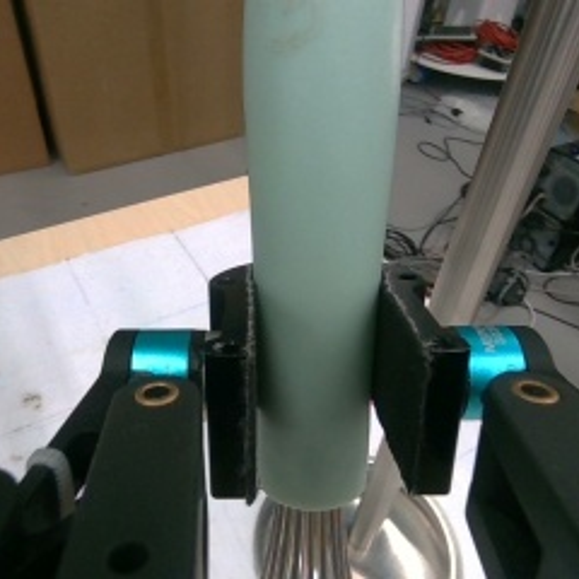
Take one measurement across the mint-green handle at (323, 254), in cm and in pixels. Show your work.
Actual span ≈ 2.1 cm
Opposite edges: (254, 254), (379, 254)
Apparent span = 379 - 254 = 125 px
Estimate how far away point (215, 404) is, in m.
0.077
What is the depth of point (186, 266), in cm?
60.3
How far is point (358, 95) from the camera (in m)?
0.077
